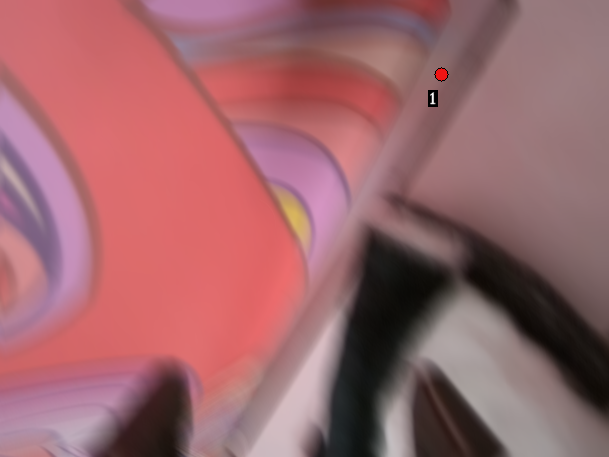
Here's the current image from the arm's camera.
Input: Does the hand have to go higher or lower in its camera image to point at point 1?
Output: Up
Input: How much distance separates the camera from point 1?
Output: 14.5 cm
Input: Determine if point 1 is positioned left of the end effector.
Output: No
